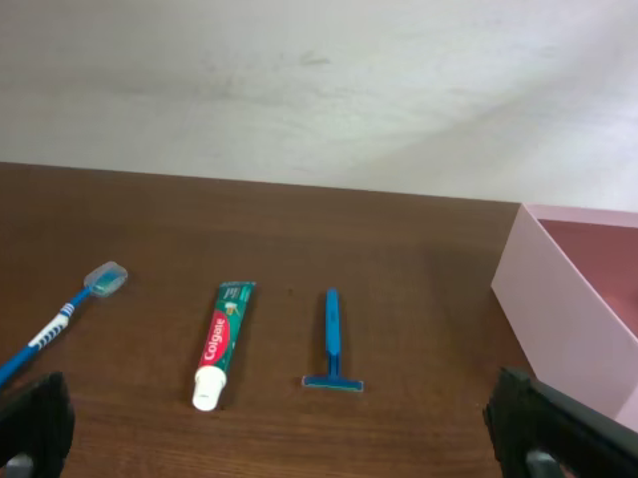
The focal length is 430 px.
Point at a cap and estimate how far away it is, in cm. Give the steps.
Pixel: (210, 379)
Edge pixels: (206, 411), (212, 366)
Apparent size = √((212 - 206)² + (411 - 366)²) = 45 px
Physical size ≈ 2.8 cm
Depth = focal length · physical size / apparent size = 430 · 2.8 / 45 = 26.8 cm
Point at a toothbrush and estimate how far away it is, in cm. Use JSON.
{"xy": [106, 278], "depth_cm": 39.1}
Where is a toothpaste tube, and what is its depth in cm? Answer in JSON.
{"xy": [234, 291], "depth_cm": 38.1}
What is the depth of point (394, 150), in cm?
59.0
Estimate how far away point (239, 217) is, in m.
0.531
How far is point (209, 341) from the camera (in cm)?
31.5
